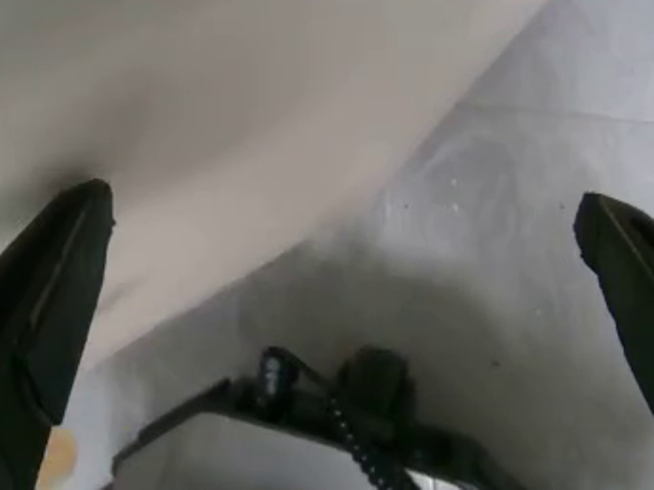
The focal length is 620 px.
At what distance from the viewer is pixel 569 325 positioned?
64.6cm

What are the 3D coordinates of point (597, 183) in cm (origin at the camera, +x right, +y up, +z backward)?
(25.8, 6.0, -60.2)

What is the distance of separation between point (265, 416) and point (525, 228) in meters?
0.321

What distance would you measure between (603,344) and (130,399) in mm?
625

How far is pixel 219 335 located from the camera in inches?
31.93

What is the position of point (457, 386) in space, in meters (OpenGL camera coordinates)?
(0.142, -0.157, -0.701)

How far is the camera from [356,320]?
2.403 feet

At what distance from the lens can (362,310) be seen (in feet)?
2.386

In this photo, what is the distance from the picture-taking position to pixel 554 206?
626mm

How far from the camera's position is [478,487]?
1.650ft

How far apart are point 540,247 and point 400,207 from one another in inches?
5.96

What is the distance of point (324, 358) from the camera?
754mm

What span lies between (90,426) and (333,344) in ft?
1.406

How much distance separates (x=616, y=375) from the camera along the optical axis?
0.633 metres

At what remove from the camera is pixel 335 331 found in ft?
2.446

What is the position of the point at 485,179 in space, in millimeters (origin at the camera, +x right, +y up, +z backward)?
(162, 68, -648)
